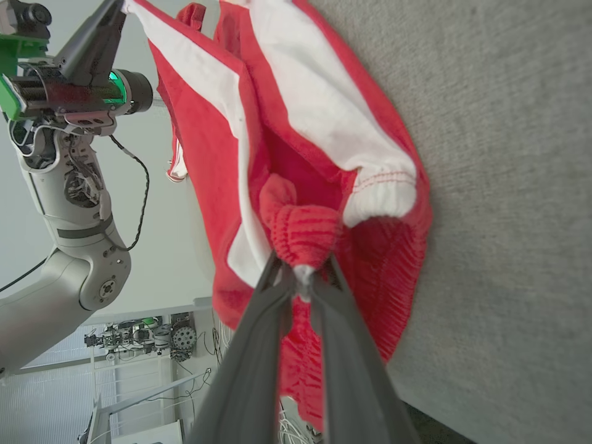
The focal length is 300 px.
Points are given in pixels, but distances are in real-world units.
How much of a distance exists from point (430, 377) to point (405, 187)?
88 millimetres

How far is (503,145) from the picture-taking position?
82 millimetres

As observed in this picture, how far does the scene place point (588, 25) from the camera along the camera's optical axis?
0.204ft

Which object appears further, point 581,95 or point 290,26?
point 290,26

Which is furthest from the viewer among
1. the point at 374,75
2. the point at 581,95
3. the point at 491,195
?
the point at 374,75

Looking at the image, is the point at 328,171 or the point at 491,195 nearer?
the point at 491,195

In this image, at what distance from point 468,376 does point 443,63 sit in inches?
4.33

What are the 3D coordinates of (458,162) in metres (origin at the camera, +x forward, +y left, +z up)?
(0.094, -0.050, 0.018)

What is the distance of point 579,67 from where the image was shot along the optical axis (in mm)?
65

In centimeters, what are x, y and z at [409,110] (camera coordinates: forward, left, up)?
(10.5, -3.9, 3.8)

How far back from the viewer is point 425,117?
0.330 ft

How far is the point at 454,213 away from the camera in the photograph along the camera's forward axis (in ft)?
0.324

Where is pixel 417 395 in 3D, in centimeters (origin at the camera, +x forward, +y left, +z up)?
(14.7, -5.8, -8.4)

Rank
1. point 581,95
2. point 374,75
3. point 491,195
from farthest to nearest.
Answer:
1. point 374,75
2. point 491,195
3. point 581,95

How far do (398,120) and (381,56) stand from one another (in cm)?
2.7

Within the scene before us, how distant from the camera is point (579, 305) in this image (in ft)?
0.246

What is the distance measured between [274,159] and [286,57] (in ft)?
0.145

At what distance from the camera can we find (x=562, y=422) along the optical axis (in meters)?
0.088

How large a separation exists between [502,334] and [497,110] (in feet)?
0.222

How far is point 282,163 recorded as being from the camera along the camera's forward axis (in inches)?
5.33

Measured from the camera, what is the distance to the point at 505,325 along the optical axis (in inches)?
3.70

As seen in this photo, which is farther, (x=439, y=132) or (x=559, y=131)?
(x=439, y=132)

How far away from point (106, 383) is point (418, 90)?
3.066 metres
